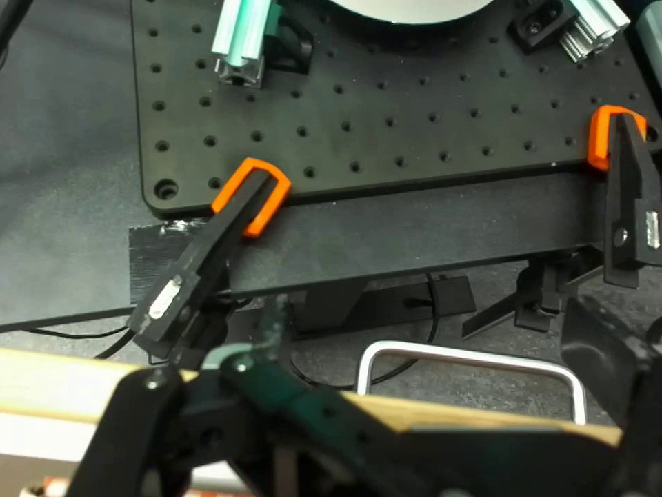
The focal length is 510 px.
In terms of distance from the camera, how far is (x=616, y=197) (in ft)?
0.89

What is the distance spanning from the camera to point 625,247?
9.79 inches

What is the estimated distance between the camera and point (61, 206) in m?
0.26

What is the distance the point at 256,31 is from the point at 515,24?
0.518 feet

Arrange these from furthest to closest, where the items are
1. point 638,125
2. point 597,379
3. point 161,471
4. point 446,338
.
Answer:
point 446,338 → point 638,125 → point 597,379 → point 161,471

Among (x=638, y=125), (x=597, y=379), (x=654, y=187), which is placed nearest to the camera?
(x=597, y=379)

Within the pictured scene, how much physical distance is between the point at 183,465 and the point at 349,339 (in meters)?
0.89

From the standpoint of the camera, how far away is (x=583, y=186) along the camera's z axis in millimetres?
301

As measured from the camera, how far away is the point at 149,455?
0.286 feet

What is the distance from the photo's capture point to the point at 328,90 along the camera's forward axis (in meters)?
0.28

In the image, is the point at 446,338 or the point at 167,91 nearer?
the point at 167,91

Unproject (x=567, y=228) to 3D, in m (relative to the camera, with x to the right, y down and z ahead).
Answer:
(0.135, -0.012, 0.291)

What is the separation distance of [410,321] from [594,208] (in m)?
0.72

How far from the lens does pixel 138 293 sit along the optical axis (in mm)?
249

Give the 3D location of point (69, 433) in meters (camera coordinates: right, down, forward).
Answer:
(-0.088, 0.063, 0.170)

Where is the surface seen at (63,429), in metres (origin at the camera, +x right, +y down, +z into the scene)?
(-0.090, 0.061, 0.170)

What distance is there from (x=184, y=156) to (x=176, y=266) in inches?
2.71

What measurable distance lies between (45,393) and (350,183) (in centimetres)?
17.0

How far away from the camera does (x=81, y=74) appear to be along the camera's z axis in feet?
0.92

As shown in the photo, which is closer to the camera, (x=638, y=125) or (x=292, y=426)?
(x=292, y=426)

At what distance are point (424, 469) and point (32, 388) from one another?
0.440 feet

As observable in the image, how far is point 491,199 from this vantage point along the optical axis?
291mm

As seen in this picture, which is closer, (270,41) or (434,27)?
(270,41)
